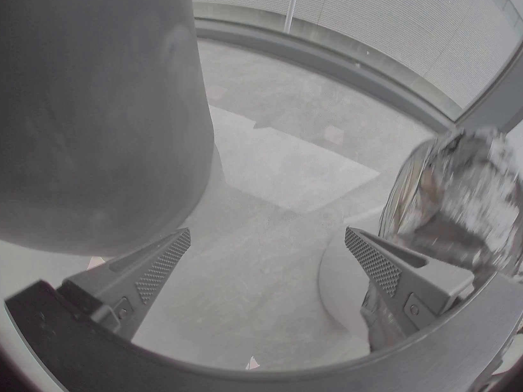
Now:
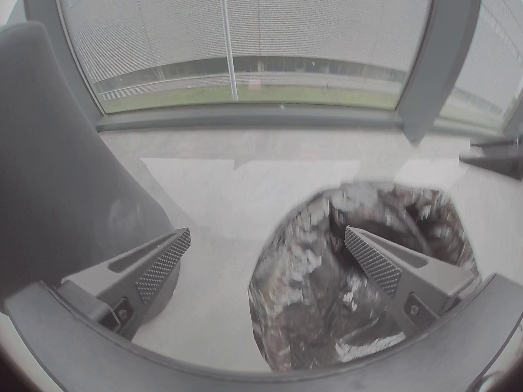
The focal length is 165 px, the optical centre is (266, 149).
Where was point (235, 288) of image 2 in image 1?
[270, 235]
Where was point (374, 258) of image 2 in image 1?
on the gripper
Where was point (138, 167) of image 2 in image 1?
hidden
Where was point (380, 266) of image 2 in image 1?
on the gripper
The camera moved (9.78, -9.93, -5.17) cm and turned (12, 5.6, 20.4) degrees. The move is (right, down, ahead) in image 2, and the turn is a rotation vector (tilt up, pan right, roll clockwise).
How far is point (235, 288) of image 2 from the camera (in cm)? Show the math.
In image 1: (270, 235)
Lens distortion: too large to triangulate
Estimated depth ~ 25.7 cm
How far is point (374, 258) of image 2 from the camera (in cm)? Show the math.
In image 1: it moves with the camera, so can't triangulate
Estimated depth ~ 6.2 cm
